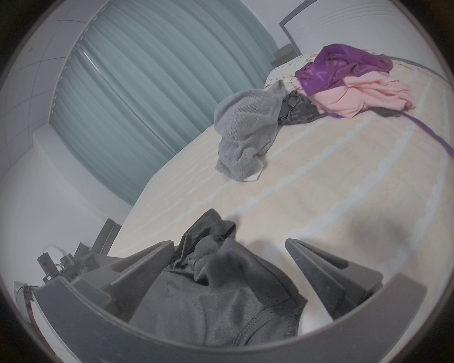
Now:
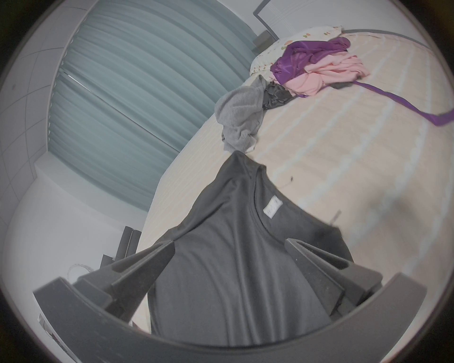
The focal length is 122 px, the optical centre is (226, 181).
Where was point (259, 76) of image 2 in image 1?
[279, 81]
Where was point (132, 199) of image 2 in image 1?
[120, 192]
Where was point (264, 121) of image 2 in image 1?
[278, 140]
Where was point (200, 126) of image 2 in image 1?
[202, 131]
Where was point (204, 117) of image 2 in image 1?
[208, 122]
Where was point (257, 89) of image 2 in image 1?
[275, 96]
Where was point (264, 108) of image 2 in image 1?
[280, 123]
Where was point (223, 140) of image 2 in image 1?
[218, 154]
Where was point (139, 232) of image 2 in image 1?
[119, 227]
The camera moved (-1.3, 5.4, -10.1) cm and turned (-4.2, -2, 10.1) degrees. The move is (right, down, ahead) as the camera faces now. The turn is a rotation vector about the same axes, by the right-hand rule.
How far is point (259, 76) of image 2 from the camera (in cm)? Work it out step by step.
In image 1: (279, 81)
Lens distortion: too large to triangulate
Depth by eye ~ 33.6 cm
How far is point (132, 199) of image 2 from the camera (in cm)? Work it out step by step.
In image 1: (120, 192)
Lens distortion: too large to triangulate
Depth by eye ~ 200.4 cm
